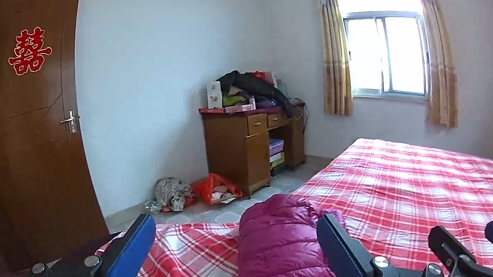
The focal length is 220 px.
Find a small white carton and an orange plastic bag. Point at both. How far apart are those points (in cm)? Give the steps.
Small white carton: pixel (214, 95), depth: about 207.0 cm
Orange plastic bag: pixel (217, 190), depth: about 196.5 cm
Difference across the image: about 90.5 cm
Depth difference = 207.0 - 196.5 = 10.5 cm
Straight-line distance = sqrt(difference across the image^2 + depth difference^2) = sqrt(90.5^2 + 10.5^2) = 91.1 cm
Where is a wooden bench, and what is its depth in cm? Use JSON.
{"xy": [243, 143], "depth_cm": 191.0}
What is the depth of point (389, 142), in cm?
130.1
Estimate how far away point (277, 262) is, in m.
0.333
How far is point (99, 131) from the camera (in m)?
1.525
